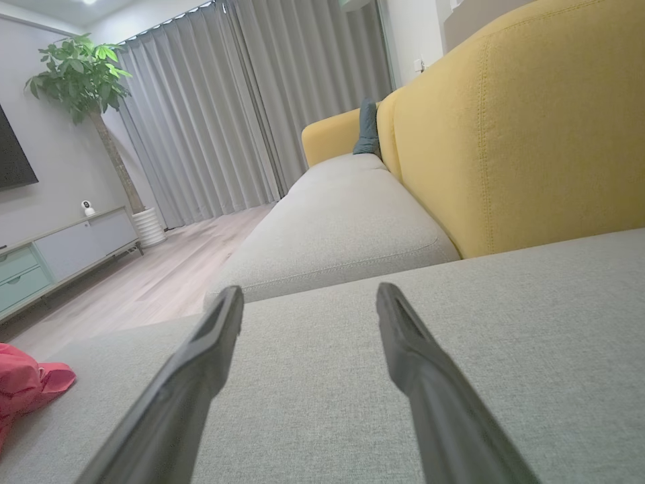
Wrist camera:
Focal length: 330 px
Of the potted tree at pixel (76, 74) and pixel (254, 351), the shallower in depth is pixel (254, 351).
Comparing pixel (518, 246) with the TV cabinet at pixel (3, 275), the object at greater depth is the TV cabinet at pixel (3, 275).
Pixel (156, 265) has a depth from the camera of 8 feet.
